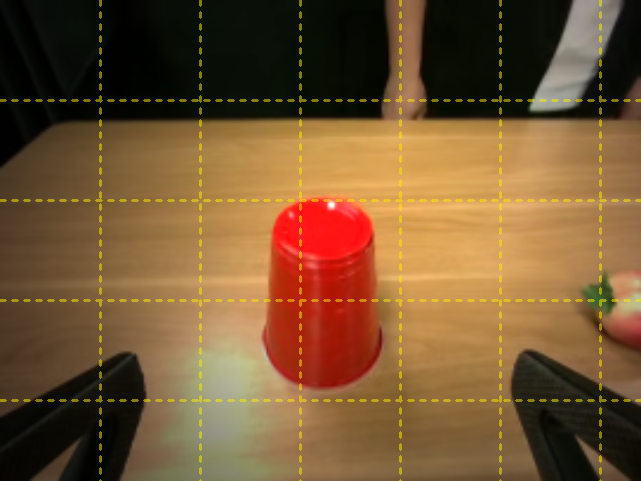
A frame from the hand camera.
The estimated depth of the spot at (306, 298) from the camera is 24 centimetres.
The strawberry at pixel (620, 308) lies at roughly 29 centimetres from the camera.
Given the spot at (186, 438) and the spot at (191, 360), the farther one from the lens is the spot at (191, 360).
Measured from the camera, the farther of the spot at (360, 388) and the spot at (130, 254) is the spot at (130, 254).
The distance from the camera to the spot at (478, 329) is 32 centimetres.
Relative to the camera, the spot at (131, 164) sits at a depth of 51 centimetres.
